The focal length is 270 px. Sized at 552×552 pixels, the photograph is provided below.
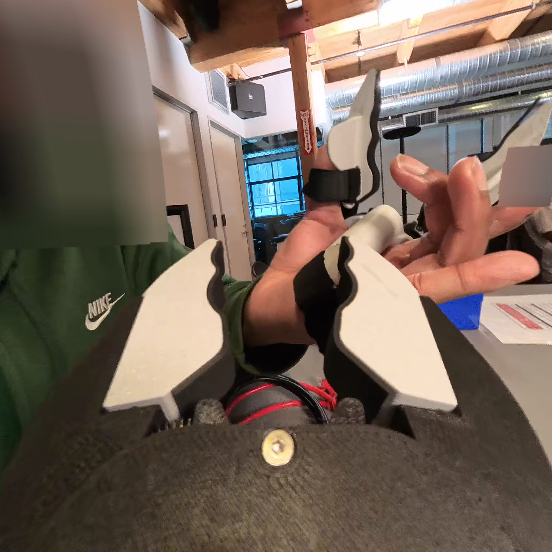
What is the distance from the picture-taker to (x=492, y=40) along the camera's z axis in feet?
11.91

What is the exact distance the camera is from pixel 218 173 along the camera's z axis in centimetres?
363.3

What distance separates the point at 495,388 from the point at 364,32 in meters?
5.02

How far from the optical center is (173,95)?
267.8 cm

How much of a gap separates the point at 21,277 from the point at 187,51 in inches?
149.73

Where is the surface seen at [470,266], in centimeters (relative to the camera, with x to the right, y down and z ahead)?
(10.6, -0.6, 14.6)

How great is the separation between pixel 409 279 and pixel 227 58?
372.7 centimetres

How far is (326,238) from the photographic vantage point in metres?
0.23

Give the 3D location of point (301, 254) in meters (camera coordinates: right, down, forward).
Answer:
(0.021, -0.018, 0.224)

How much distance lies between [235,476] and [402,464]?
29mm

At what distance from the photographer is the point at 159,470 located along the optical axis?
1.97 inches

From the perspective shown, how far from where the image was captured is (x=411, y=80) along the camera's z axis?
3.80 meters

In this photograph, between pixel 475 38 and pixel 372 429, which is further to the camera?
pixel 475 38

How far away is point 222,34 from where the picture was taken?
2.79 m

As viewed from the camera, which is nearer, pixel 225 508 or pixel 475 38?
pixel 225 508

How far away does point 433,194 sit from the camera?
6.63 inches

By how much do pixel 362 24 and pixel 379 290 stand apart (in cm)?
361.4

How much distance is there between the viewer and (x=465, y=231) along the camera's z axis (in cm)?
15.3

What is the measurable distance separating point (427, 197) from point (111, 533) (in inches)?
7.87

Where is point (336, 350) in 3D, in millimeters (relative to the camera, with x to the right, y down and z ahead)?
(16, 20, 75)
